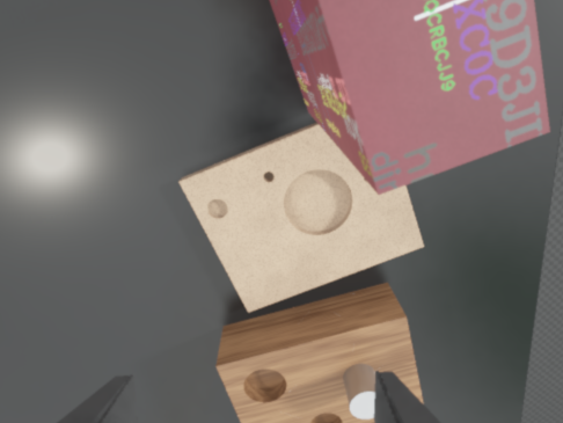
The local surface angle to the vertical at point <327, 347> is 90°.
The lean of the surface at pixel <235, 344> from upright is 0°.
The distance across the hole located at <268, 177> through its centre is 0.7 centimeters.
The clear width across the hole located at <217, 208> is 1.4 centimeters.
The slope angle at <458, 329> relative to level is 0°.
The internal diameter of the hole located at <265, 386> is 3.1 centimeters.
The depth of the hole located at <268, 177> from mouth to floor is 0.7 centimeters.
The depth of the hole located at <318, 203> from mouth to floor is 0.7 centimeters.
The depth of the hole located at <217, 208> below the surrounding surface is 0.4 centimeters.
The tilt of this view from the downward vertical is 20°.
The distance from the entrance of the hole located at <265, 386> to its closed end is 1.3 centimeters.
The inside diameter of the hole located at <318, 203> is 4.9 centimeters.
